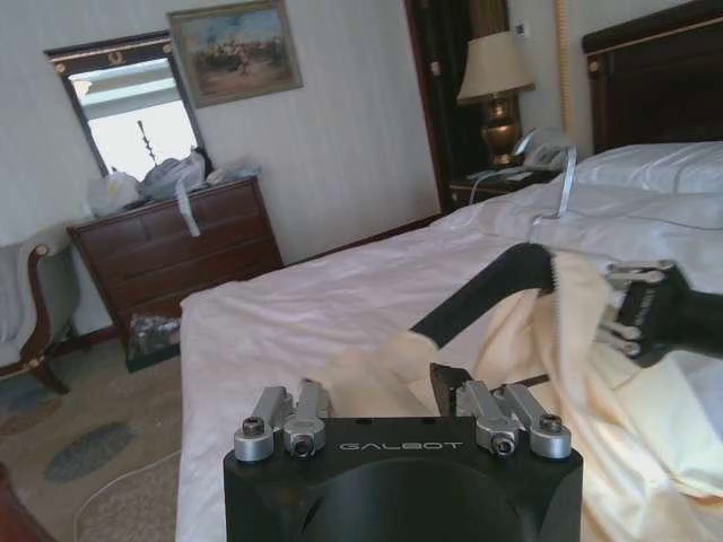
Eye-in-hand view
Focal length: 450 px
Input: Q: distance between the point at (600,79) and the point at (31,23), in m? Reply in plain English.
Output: Around 3.31 m, point to point.
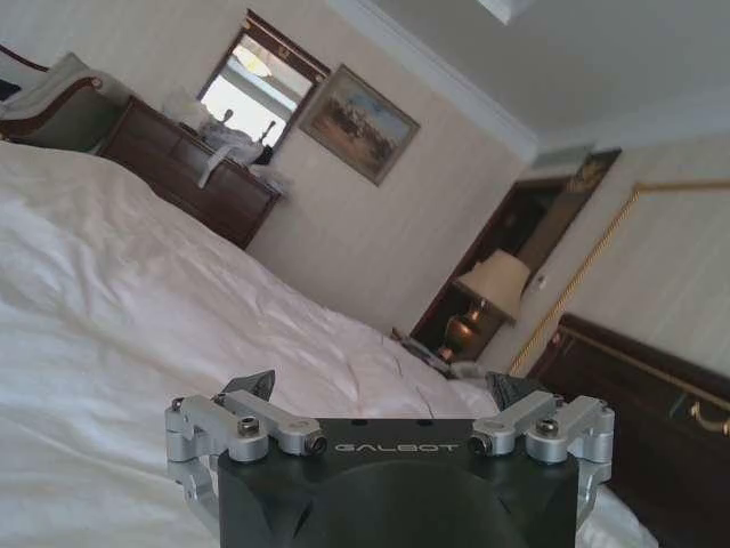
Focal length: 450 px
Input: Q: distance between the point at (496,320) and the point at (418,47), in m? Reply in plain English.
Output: Around 2.33 m, point to point.
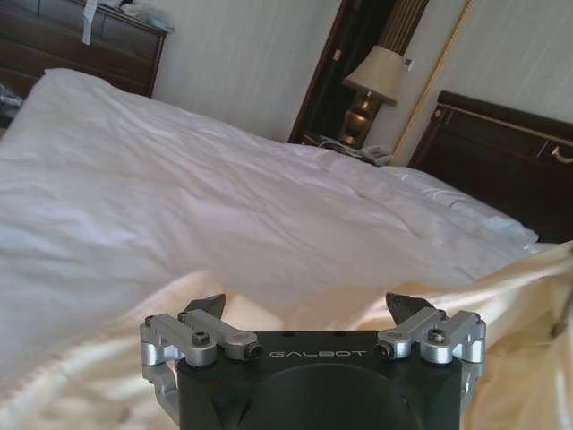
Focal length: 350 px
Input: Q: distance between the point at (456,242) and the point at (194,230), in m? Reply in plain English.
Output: Around 0.81 m, point to point.
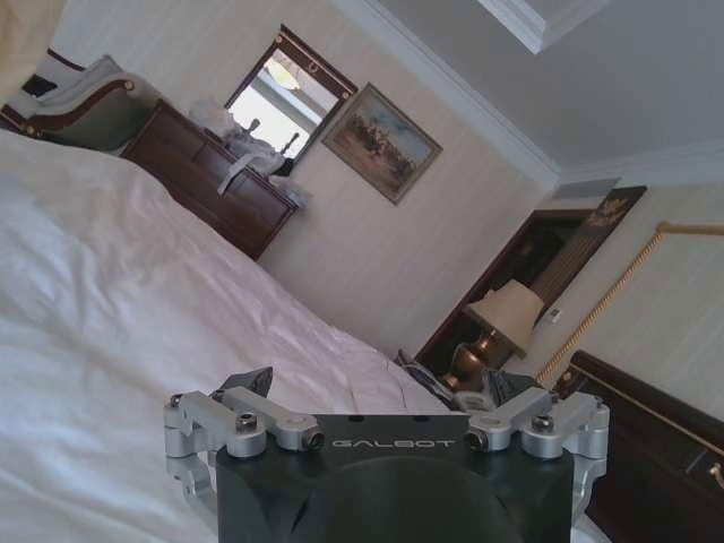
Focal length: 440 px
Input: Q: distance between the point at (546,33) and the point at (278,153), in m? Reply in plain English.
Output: Around 1.90 m, point to point.
